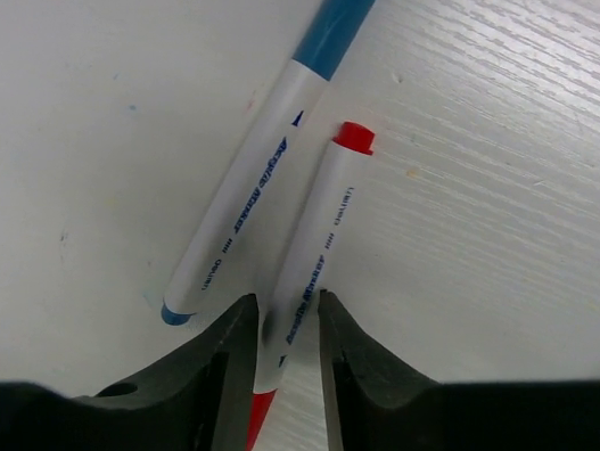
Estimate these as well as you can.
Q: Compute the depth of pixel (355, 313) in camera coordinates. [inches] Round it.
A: about 6in
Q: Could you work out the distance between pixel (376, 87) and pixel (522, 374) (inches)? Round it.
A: about 4in
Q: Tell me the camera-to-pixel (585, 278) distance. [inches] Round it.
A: about 5in
